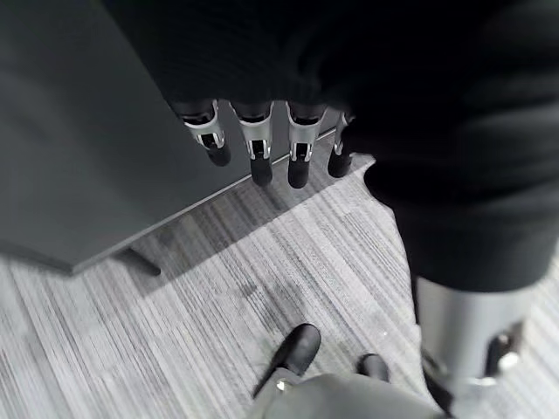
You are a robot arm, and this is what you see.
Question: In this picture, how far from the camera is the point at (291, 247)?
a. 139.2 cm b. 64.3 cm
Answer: b

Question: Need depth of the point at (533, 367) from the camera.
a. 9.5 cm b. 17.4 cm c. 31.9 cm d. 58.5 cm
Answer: d

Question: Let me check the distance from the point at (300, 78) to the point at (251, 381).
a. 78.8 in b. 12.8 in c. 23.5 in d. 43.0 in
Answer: c

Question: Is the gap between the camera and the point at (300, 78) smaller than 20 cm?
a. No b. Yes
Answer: b

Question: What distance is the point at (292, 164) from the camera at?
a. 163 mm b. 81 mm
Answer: a

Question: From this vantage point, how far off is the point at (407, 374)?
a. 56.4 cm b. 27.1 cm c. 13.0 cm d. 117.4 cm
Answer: a

